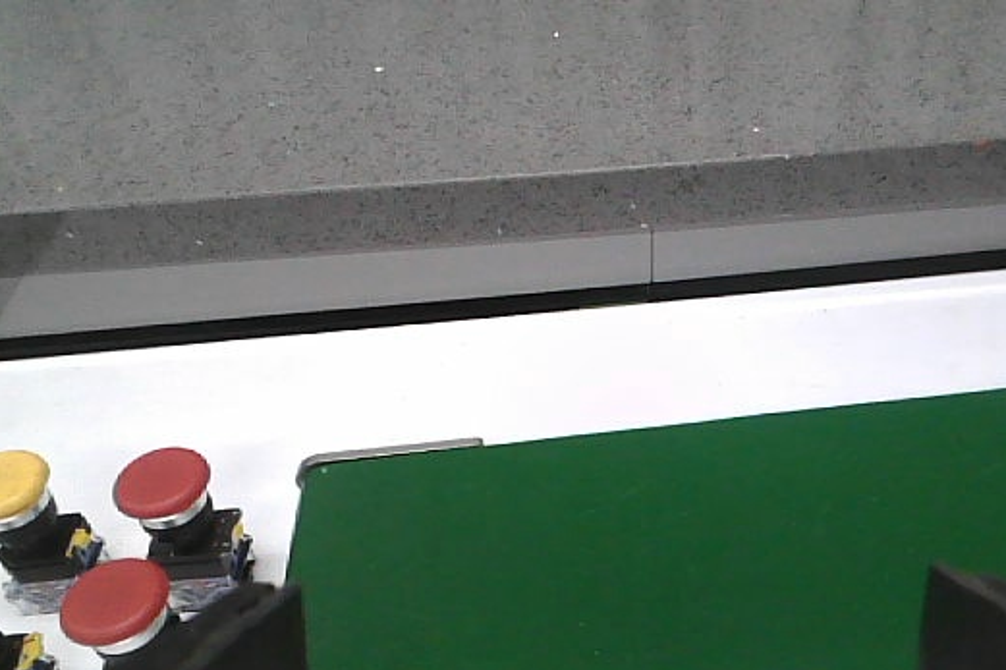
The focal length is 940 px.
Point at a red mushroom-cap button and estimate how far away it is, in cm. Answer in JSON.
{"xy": [167, 481], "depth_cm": 39.4}
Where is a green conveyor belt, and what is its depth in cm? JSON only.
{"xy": [574, 599], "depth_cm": 35.1}
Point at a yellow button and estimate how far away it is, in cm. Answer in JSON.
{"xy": [20, 472], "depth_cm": 40.0}
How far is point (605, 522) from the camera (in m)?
0.377
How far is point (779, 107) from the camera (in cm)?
57.0
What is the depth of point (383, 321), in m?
0.592
